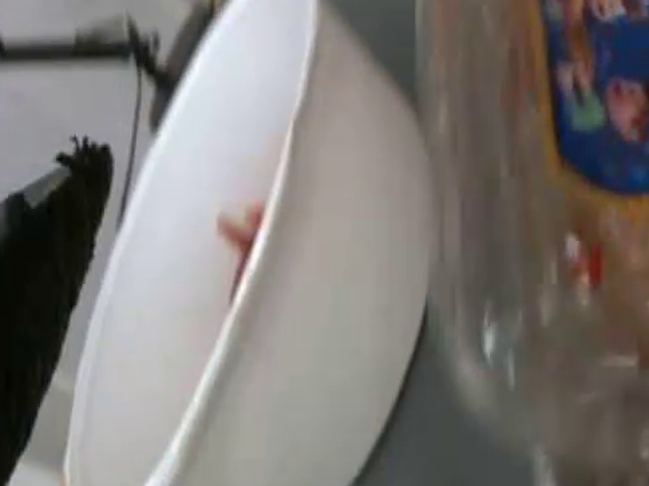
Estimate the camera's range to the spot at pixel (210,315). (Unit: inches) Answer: Close to 17.3 inches.
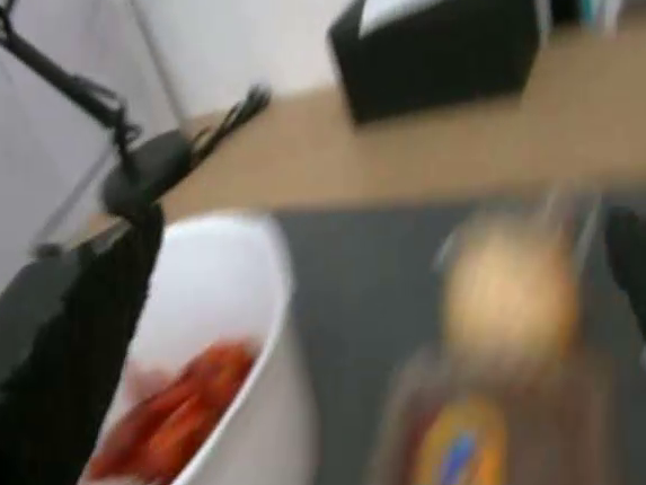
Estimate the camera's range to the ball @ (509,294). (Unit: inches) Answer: Close to 11.4 inches.
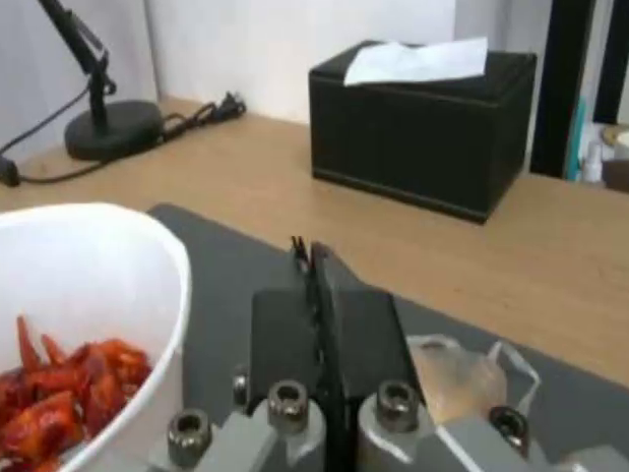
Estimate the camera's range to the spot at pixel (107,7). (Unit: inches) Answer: Close to 33.1 inches.
